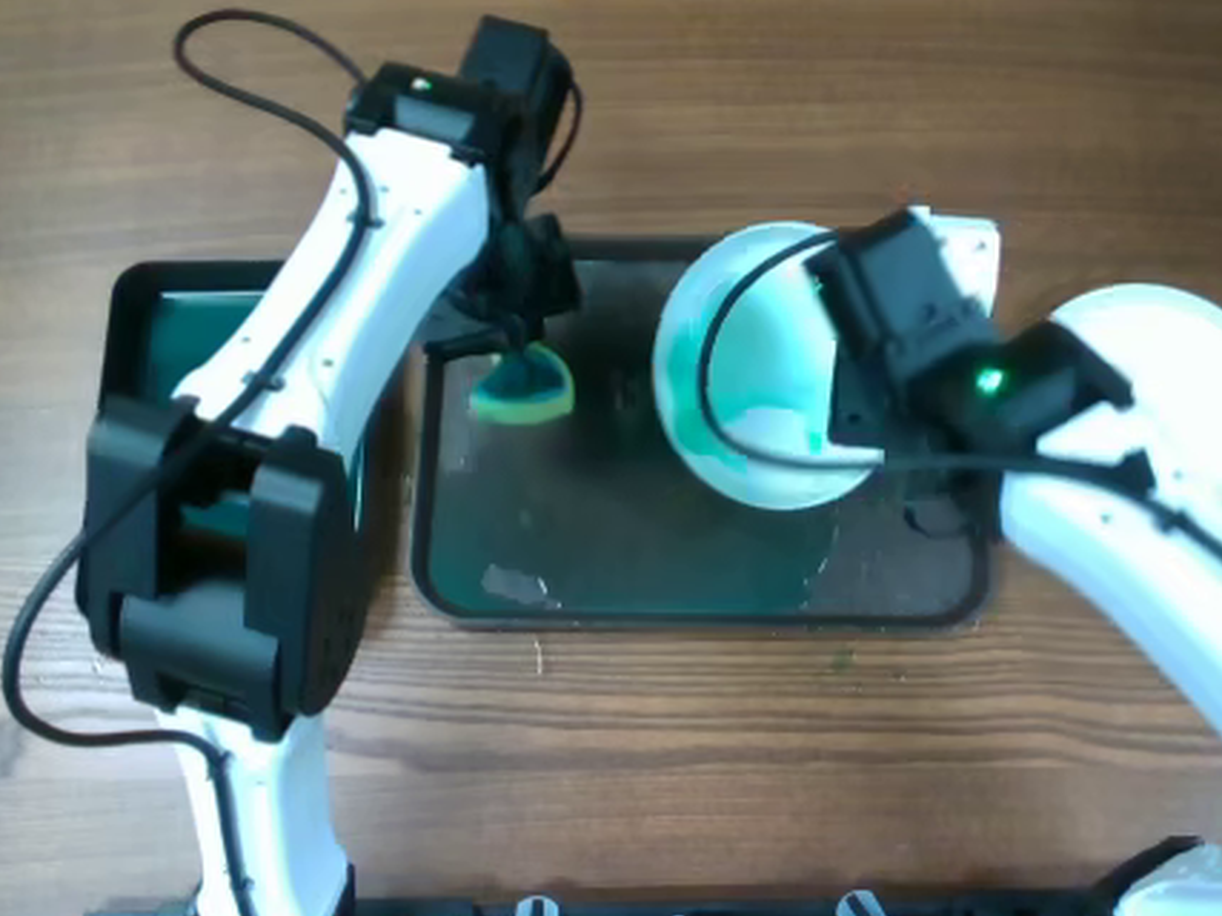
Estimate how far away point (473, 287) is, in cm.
72.9
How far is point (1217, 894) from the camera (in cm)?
58.8
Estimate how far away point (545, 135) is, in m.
0.71
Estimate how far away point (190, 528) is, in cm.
53.3
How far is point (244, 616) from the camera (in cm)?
49.5
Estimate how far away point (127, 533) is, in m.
0.49
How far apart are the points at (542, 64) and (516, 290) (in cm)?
12.6
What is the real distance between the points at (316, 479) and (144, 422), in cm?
7.0
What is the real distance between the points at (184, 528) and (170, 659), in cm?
5.4
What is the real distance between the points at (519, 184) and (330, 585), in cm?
23.5
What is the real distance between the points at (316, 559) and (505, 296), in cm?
30.0
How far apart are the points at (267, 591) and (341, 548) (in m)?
0.03
